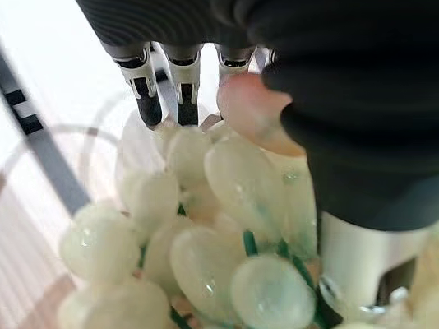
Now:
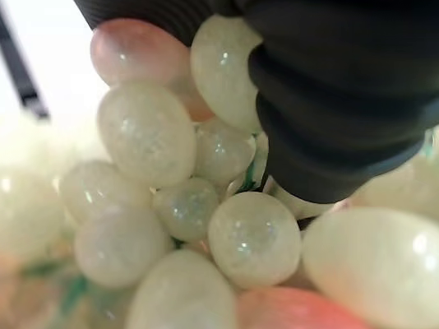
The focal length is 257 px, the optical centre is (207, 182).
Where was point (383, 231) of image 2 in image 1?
out of view
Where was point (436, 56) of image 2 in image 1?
on the gripper
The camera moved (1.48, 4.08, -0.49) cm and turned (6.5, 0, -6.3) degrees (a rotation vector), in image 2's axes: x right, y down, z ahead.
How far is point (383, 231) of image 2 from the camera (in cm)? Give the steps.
Same point in image 1: out of view, so can't triangulate
Depth by eye ≈ 7.6 cm
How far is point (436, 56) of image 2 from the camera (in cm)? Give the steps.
Same point in image 1: it moves with the camera, so can't triangulate
Depth by eye ≈ 4.1 cm
